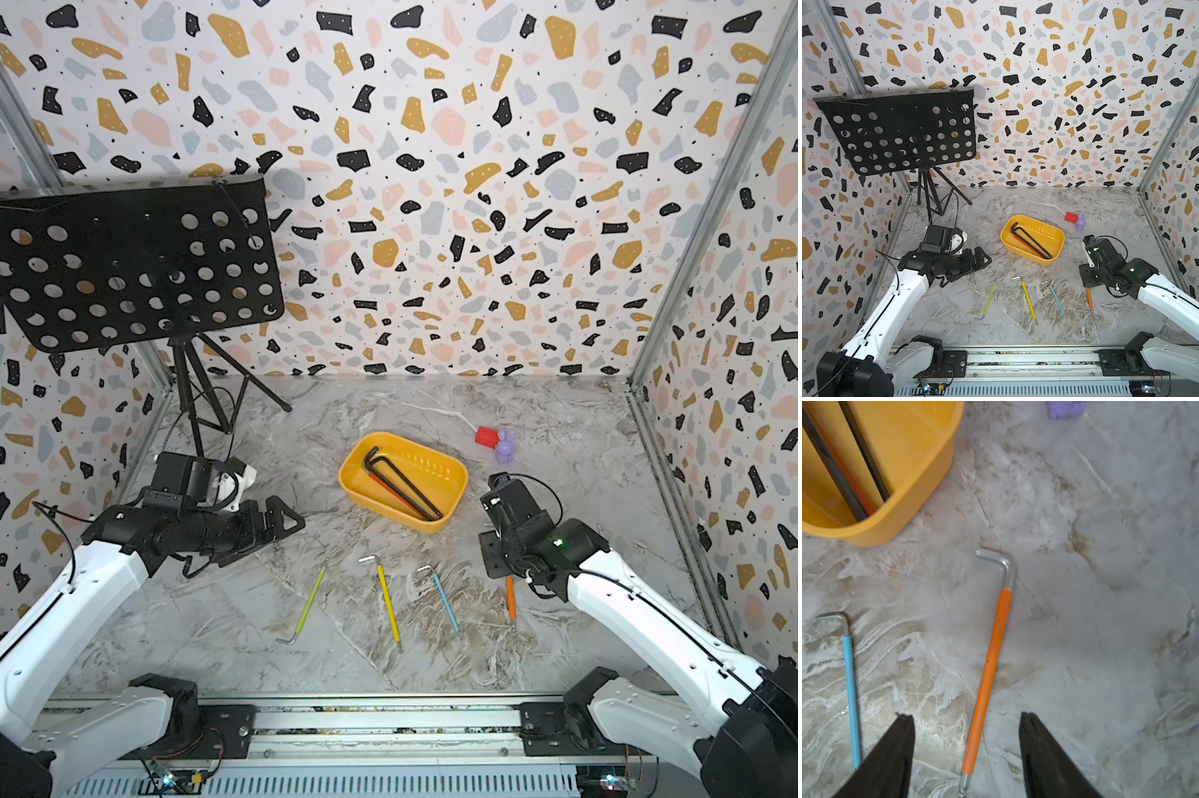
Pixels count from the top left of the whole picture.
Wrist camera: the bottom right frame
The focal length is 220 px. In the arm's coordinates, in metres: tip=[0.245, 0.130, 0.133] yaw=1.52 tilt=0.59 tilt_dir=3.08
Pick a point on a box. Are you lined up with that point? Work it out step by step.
Box: at (917, 479)
Going straight down, the gripper lands at: (967, 672)
Error right in the picture ~ -0.038 m
Error up in the picture ~ 0.134 m
Picture right, in the arm's axes = (cos(yaw), sin(yaw)) = (cos(1.52), sin(1.52)) = (0.051, 0.999)
Picture up, in the arm's axes = (-sin(yaw), cos(yaw)) = (-0.999, 0.051)
Move = error right * picture right + error up * picture up = -0.038 * (0.051, 0.999) + 0.134 * (-0.999, 0.051) = (-0.136, -0.031) m
New position = tip + move = (0.245, 0.130) + (-0.136, -0.031) = (0.109, 0.099) m
Distance to move = sqrt((-0.136)**2 + (-0.031)**2) = 0.139 m
Lined up (within 0.02 m)? 0.139 >= 0.02, so no
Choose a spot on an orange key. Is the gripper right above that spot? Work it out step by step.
Orange key: at (990, 666)
Going straight down, the gripper lands at: (967, 672)
Error right in the picture ~ 0.021 m
Error up in the picture ~ 0.007 m
Picture right, in the arm's axes = (cos(yaw), sin(yaw)) = (cos(1.52), sin(1.52)) = (0.051, 0.999)
Picture up, in the arm's axes = (-sin(yaw), cos(yaw)) = (-0.999, 0.051)
Move = error right * picture right + error up * picture up = 0.021 * (0.051, 0.999) + 0.007 * (-0.999, 0.051) = (-0.006, 0.021) m
New position = tip + move = (0.245, 0.130) + (-0.006, 0.021) = (0.239, 0.151) m
Distance to move = sqrt((-0.006)**2 + 0.021**2) = 0.022 m
Lined up (within 0.02 m)? 0.022 >= 0.02, so no
